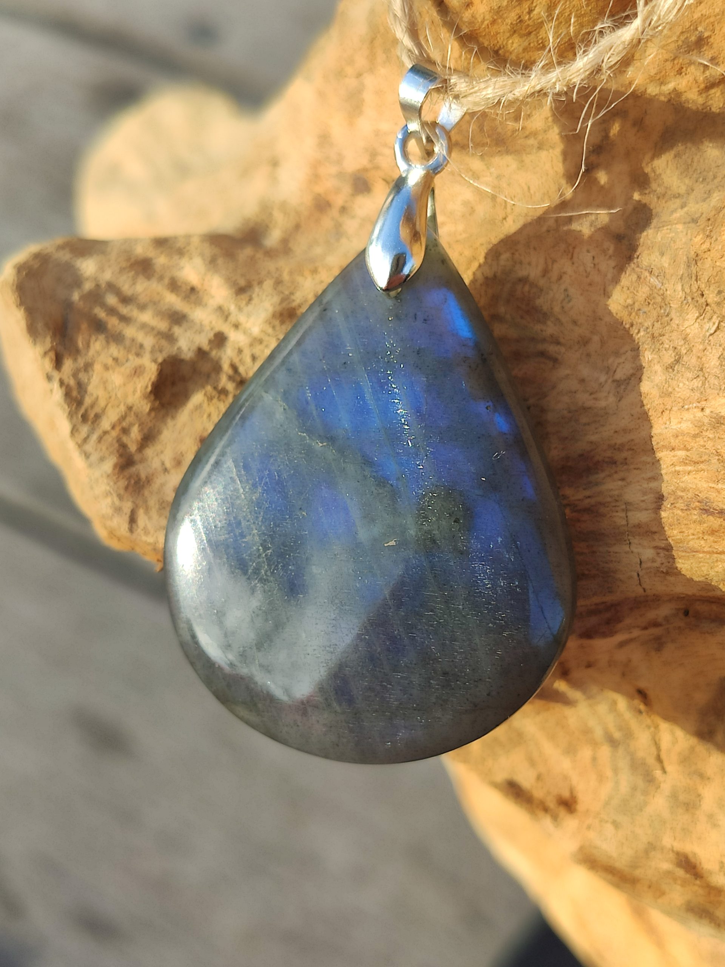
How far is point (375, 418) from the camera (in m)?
0.07
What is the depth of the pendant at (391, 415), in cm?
7.1
